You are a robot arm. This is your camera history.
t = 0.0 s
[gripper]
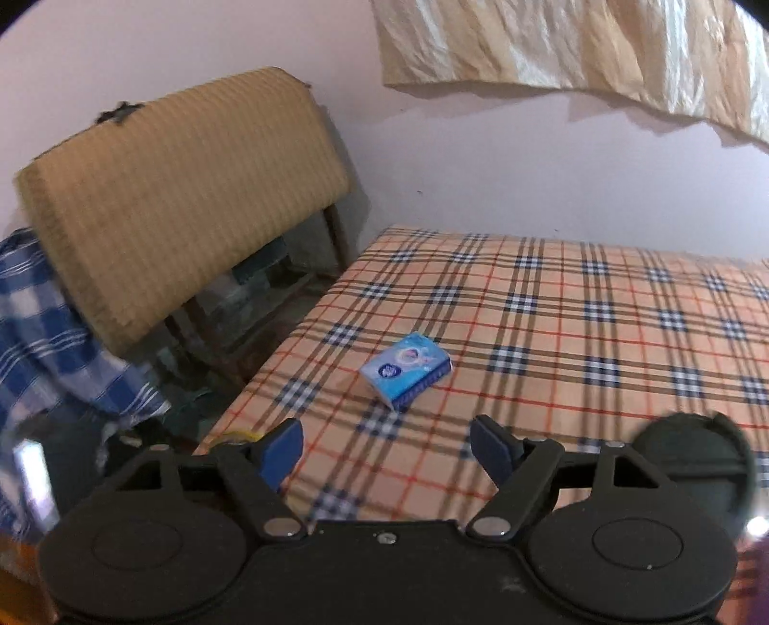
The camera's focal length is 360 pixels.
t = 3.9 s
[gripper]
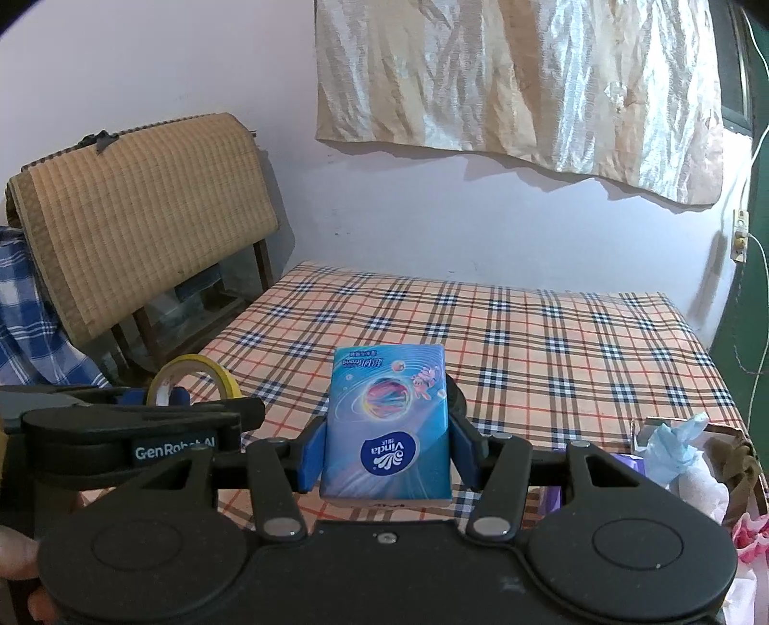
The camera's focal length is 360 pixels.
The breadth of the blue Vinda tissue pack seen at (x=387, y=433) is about 0.044m.
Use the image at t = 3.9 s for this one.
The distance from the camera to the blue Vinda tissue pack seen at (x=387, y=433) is 0.125m.
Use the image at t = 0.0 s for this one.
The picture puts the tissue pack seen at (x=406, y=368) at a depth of 0.321m.
